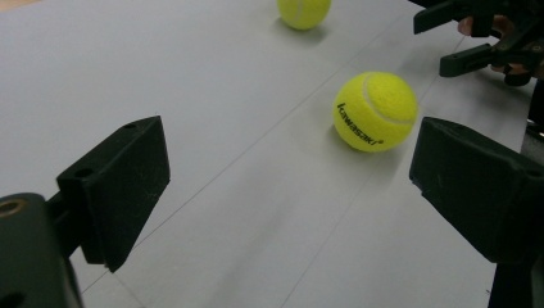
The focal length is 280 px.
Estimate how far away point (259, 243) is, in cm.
18.7
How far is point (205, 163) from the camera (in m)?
0.217
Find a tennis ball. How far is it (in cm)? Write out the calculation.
Pixel: (375, 112)
Edge pixels: (334, 112), (416, 112)
Apparent size = 416 - 334 = 82 px
Actual size ≈ 6.1 cm
Depth = focal length * actual size / apparent size = 280 * 6.1 / 82 = 20.8 cm
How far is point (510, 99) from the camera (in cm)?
34.2
